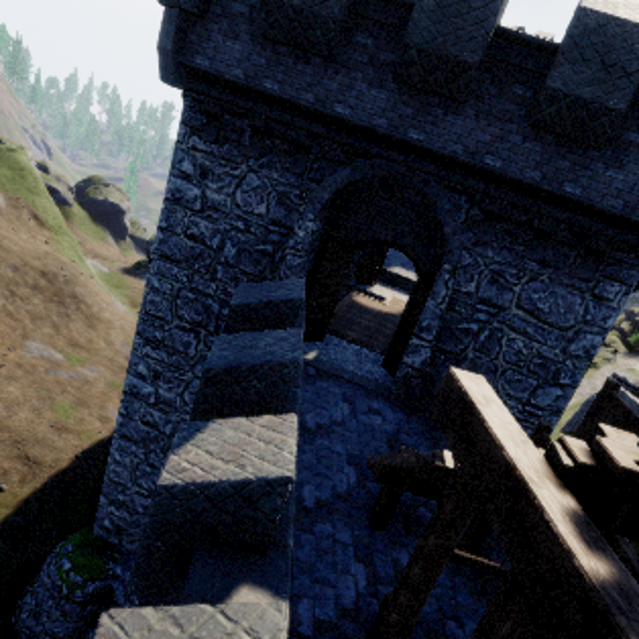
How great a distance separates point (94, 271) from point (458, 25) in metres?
40.4

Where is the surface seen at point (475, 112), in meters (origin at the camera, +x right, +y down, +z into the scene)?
(2.75, -3.60, 12.61)

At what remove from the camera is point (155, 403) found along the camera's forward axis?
16.2m

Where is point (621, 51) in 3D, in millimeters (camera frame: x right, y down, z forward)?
(4752, -4138, 11452)

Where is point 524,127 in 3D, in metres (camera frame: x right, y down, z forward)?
(3.58, -3.31, 12.47)

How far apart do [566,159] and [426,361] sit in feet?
15.0

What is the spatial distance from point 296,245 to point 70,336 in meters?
23.2

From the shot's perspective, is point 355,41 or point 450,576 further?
point 355,41

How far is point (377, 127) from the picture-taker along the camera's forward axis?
1300cm

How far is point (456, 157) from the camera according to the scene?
12.8 metres

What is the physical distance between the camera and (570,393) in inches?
543

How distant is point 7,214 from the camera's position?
135ft

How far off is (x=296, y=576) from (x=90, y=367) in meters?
26.4

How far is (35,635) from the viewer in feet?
54.5

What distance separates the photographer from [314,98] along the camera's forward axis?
13228 millimetres

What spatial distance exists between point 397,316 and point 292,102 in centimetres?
875

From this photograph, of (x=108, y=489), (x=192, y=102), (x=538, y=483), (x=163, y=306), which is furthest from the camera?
(x=108, y=489)

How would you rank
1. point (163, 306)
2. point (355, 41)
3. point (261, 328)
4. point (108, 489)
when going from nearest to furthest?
point (261, 328)
point (355, 41)
point (163, 306)
point (108, 489)

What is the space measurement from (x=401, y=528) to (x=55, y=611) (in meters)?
12.1

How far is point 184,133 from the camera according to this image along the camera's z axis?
14.5 meters

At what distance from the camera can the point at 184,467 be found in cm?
623

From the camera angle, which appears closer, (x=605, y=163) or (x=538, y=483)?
(x=538, y=483)

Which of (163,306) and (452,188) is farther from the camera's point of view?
(163,306)
